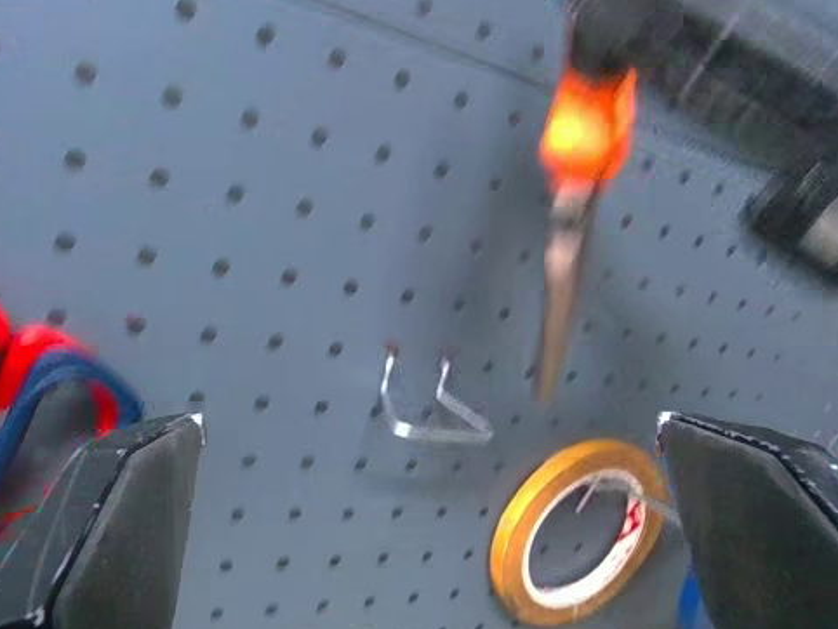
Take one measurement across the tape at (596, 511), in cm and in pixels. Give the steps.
Actual size ≈ 10.5 cm
Opposite edges: (504, 604), (651, 457)
Apparent size = √((651 − 504)² + (604 − 457)²) = 208 px
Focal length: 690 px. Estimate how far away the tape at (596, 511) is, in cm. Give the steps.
Distance from the camera = focal length × actual size / apparent size = 690 × 10.5 / 208 = 34.8 cm
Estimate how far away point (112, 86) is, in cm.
19.5
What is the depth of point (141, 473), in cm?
8.1
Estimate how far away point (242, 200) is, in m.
0.222
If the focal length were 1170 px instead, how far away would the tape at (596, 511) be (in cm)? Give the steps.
Distance from the camera = focal length × actual size / apparent size = 1170 × 10.5 / 208 = 59.1 cm
